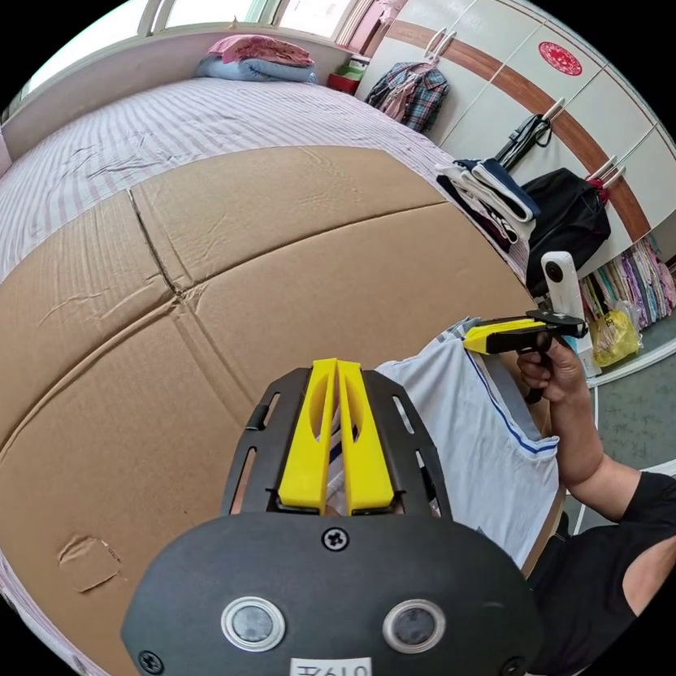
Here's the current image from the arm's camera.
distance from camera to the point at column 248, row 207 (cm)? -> 38.9 cm
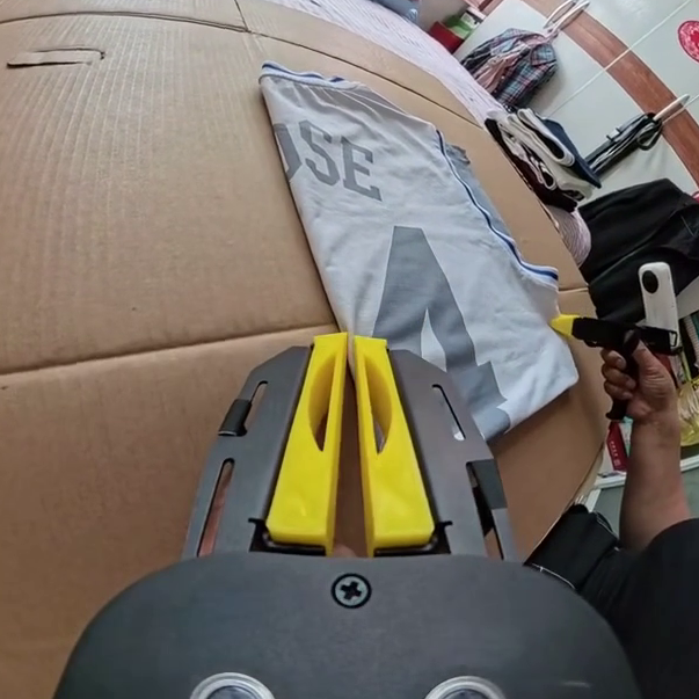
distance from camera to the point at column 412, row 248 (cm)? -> 40.8 cm
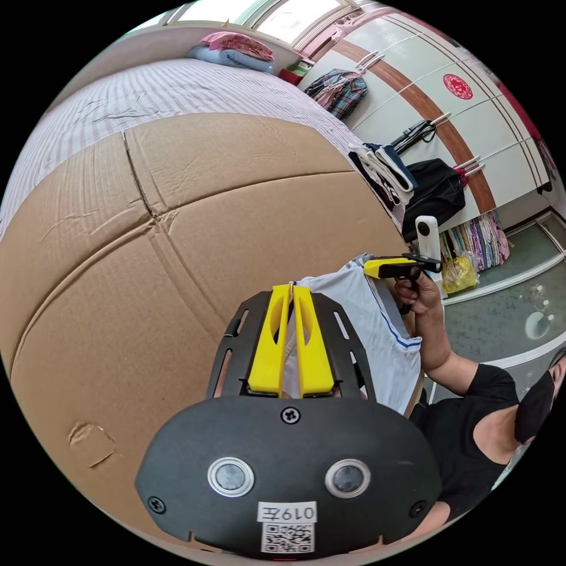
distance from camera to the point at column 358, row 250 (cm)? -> 48.4 cm
